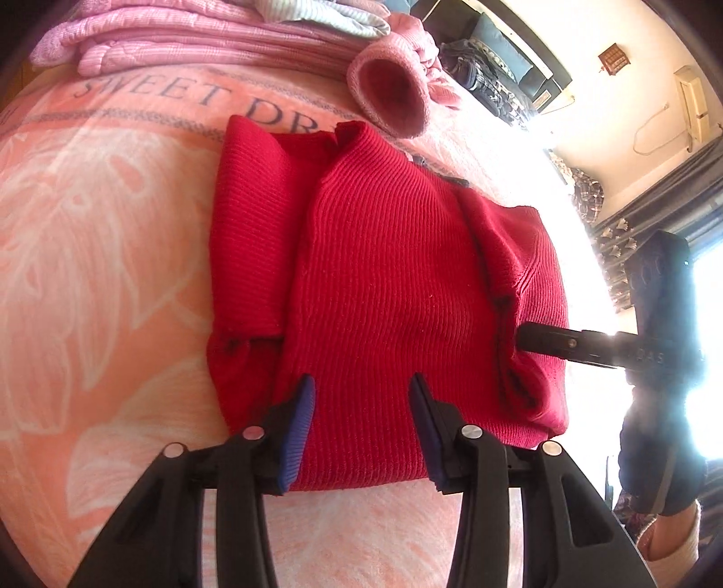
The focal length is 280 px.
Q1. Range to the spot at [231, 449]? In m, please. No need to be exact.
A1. 0.07 m

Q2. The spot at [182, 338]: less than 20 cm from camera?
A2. Yep

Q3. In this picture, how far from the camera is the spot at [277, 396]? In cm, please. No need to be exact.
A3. 12 cm

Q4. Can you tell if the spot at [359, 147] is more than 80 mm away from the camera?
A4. Yep

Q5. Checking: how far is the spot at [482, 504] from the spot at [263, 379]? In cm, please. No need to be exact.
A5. 10 cm

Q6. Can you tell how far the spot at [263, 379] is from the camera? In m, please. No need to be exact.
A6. 0.12 m

